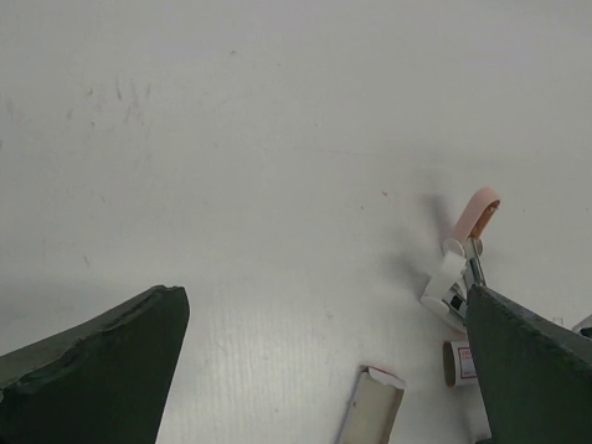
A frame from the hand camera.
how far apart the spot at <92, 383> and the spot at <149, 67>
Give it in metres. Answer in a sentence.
The estimated distance from the spot at <149, 67> to the spot at <92, 383> is 0.333 m.
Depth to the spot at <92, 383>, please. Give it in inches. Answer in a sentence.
From the lens, the spot at <92, 383> is about 3.7 in away.
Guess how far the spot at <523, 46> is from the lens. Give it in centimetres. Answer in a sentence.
From the lens, the spot at <523, 46> is about 54.9 cm away.
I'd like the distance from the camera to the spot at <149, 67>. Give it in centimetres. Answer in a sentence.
The z-distance from the camera to the spot at <149, 67> is 38.2 cm.
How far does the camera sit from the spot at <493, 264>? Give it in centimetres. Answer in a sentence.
Looking through the camera, the spot at <493, 264> is about 46.7 cm away.
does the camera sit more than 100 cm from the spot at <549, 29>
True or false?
False.
